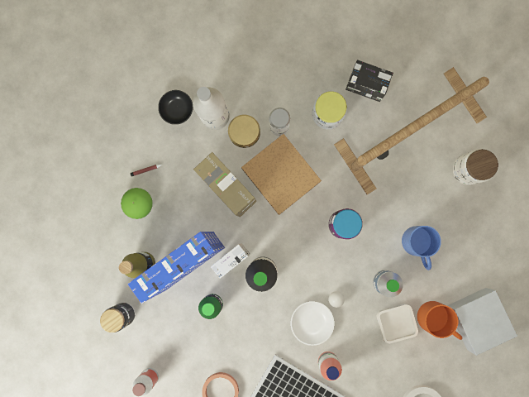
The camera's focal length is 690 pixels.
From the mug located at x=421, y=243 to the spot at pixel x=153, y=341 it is 2.5 feet.
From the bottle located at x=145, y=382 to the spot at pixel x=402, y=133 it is 2.9 feet.
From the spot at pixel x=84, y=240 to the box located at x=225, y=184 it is 1.5 feet.
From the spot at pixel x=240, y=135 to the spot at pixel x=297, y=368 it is 2.1 feet.
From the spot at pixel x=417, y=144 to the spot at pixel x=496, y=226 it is 1.0 feet.
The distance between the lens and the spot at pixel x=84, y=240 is 6.0 feet.
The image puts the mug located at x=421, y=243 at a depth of 5.9 feet.
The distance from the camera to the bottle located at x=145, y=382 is 5.5 feet.
